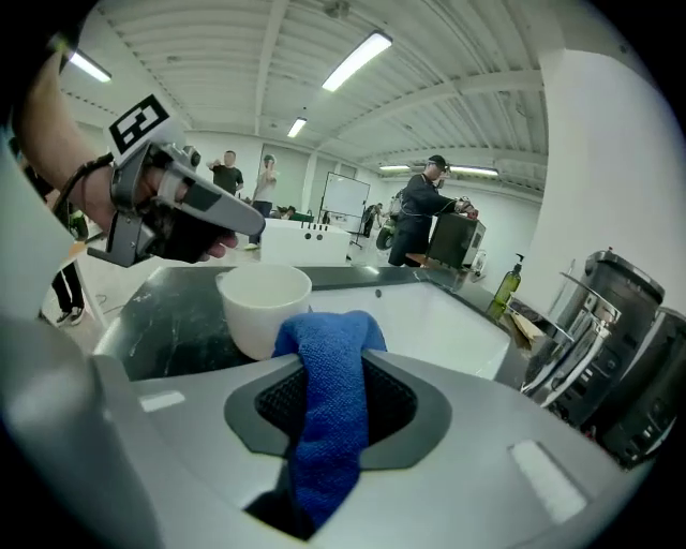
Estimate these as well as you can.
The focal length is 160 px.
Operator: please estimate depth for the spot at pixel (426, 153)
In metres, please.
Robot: 3.03 metres
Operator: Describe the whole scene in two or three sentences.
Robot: A fisheye view from a gripper shows a dark counter with a white bowl-like container, a sink and a cloth held in the foreground. Another hand-held gripper with a square black-and-white marker is at the left. Several people stand in the large white room behind, under strip lights.
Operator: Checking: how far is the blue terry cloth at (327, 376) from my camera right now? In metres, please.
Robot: 0.08 metres
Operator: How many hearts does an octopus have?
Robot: Three hearts
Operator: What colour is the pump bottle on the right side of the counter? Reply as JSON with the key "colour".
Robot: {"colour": "green"}
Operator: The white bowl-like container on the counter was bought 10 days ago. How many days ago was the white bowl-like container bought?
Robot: The white bowl-like container was bought 10 days ago.
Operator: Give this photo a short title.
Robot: Gripper at a mock kitchen counter
